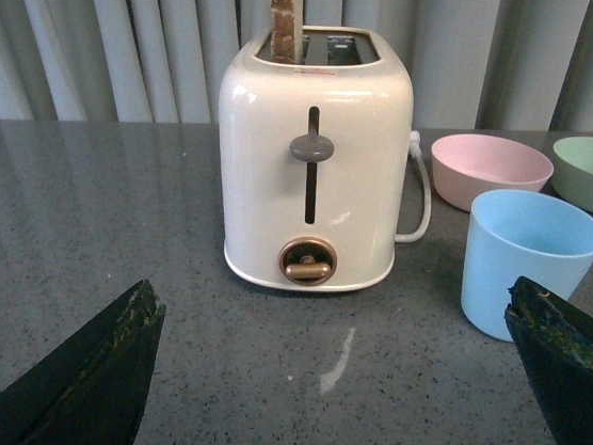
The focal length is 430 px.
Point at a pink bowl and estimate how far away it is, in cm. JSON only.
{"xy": [474, 164], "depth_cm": 48.9}
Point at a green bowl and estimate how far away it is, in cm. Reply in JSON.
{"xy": [590, 177], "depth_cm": 40.7}
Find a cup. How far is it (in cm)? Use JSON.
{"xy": [526, 234], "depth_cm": 30.1}
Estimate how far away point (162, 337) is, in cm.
28.3
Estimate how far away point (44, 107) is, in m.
0.665
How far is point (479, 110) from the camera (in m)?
0.642
